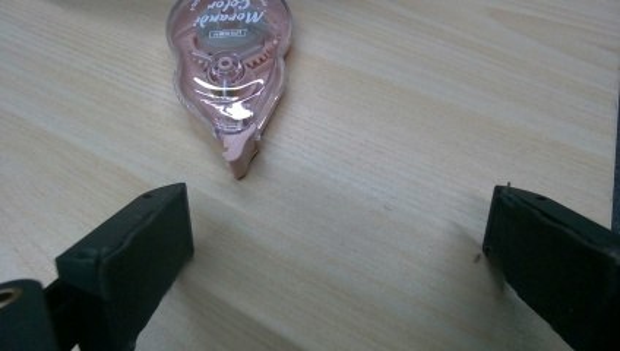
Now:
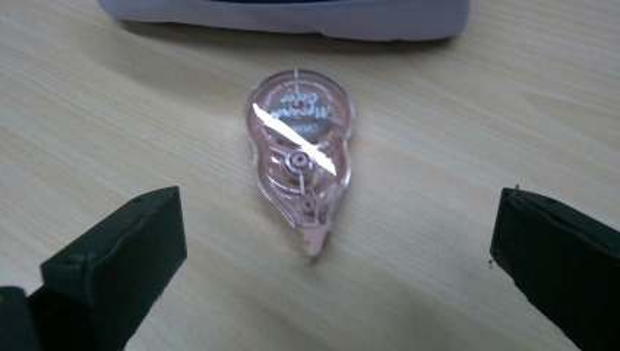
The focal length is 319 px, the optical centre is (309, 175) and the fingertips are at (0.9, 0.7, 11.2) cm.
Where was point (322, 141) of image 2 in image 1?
[253, 47]
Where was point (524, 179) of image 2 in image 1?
[482, 90]
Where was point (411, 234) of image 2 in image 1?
[354, 147]
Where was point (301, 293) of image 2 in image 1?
[224, 210]
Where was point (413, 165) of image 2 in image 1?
[358, 77]
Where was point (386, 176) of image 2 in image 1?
[328, 88]
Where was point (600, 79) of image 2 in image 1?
out of view
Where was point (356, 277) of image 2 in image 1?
[288, 192]
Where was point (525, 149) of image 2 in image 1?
[484, 62]
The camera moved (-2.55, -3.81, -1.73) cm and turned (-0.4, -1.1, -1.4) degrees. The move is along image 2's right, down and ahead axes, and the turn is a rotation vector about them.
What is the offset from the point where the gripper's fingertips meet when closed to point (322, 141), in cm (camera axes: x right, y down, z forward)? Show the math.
Same point in image 1: (253, 47)
Lens distortion: small
With the camera's turn undone = (253, 47) rotated by (0.4, 1.1, 1.4) degrees = (262, 44)
Disparity in y = 44 - 141 = -97 px
Pixels from centre = 44 - 175 = -131 px
Depth = (focal length × move down - pixels from centre × move ahead) / disparity = (319 × (-3.81) - (-131) × (-1.73)) / (-97) = (-1215.39 - 226.63) / (-97) = -1442.02 / (-97) = 14.9 cm
Right of the camera = (x - centre x) × depth / focal length = (322 - 309) × 14.9 / 319 = 0.6 cm
Down from the camera = (y - centre y) × depth / focal length = (141 - 175) × 14.9 / 319 = -1.6 cm
From the fingertips = (right, down, depth) - fingertips = (0.6, -1.6, 14.9) - (0.9, 0.7, 11.2) = (-0.3, -2.3, 3.7) cm
Between the fingers? no
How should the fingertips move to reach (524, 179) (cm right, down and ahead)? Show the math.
Same point in image 1: (482, 90)
Lens distortion: small
With the camera's turn undone = (482, 90) rotated by (0.4, 1.1, 1.4) degrees = (492, 91)
Disparity in y = 91 - 179 = -88 px
Pixels from centre = 91 - 175 = -84 px
Depth = (focal length × move down - pixels from centre × move ahead) / disparity = (319 × (-3.81) - (-84) × (-1.73)) / (-88) = (-1215.39 - 145.32) / (-88) = -1360.71 / (-88) = 15.5 cm
Right of the camera = (x - centre x) × depth / focal length = (524 - 309) × 15.5 / 319 = 10.4 cm
Down from the camera = (y - centre y) × depth / focal length = (179 - 175) × 15.5 / 319 = 0.2 cm
From the fingertips = (right, down, depth) - fingertips = (10.4, 0.2, 15.5) - (0.9, 0.7, 11.2) = (9.5, -0.5, 4.3) cm
Between the fingers? no
